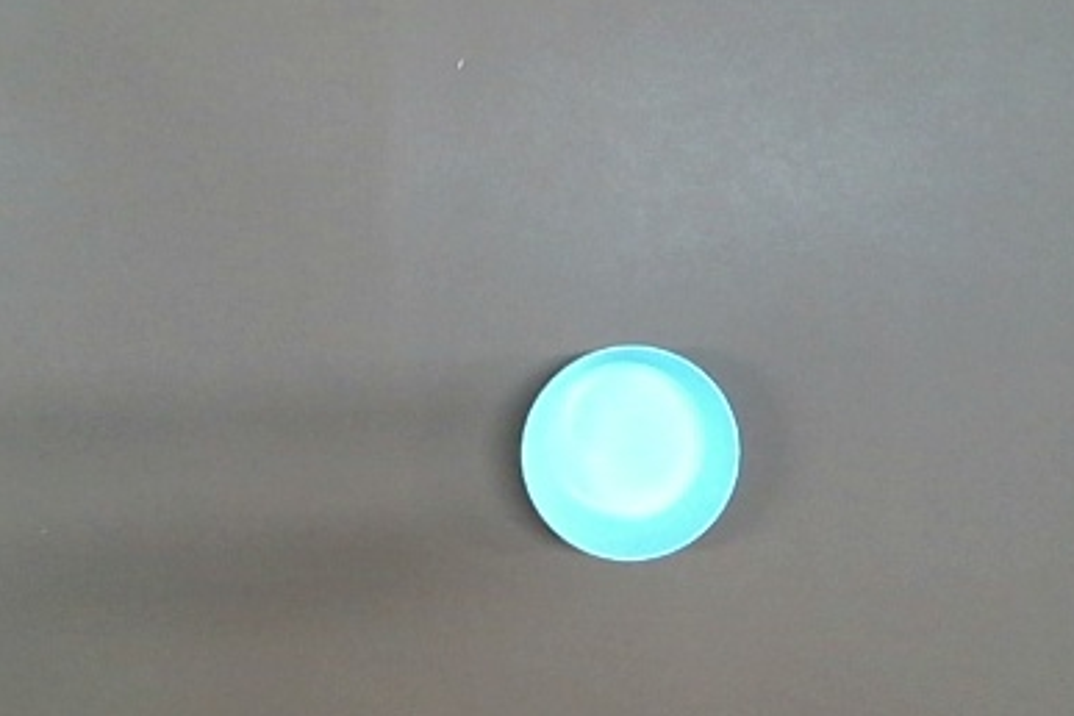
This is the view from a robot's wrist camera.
Q: With the gripper opened to 9 cm, will the blue bowl fit between the fingers?
A: No.
Q: From where this photo was taken, how far away is the blue bowl? I need it in cm. Round it.
A: 61 cm.
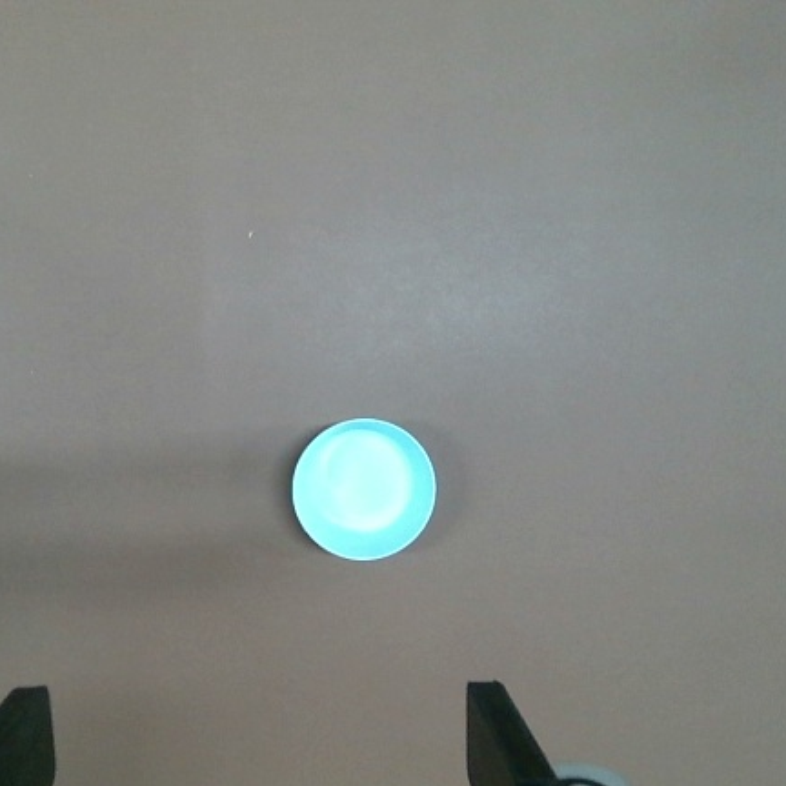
Q: From where this photo was taken, how far away is the blue bowl? I need it in cm. Round it.
A: 61 cm.
